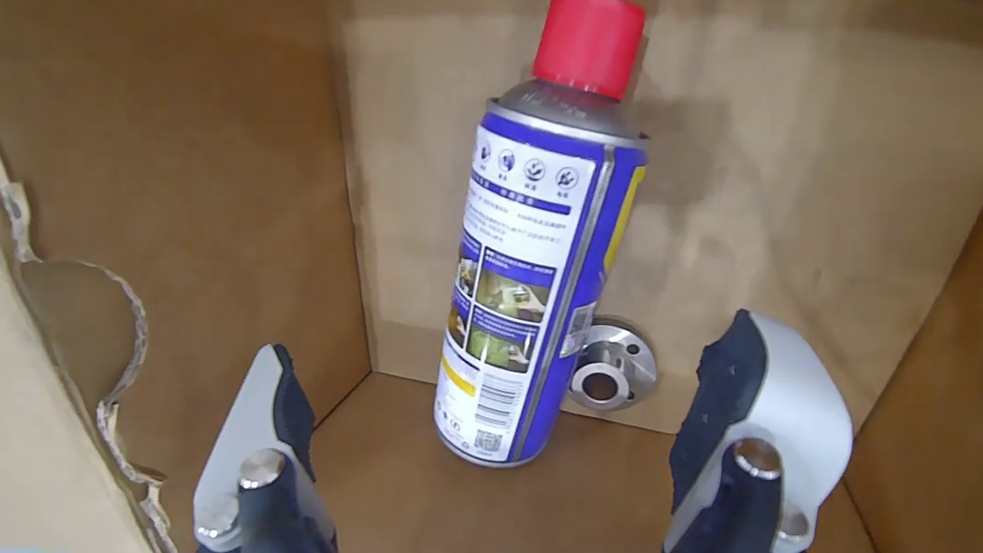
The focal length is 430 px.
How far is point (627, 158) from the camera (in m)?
0.140
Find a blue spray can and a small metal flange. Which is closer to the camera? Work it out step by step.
Blue spray can: at (530, 287), depth ≈ 16.0 cm
Small metal flange: at (610, 379), depth ≈ 22.4 cm
Compare the depths: 16.0 < 22.4
Closer to the camera: blue spray can
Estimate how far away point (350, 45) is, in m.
0.196
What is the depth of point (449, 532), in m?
0.192
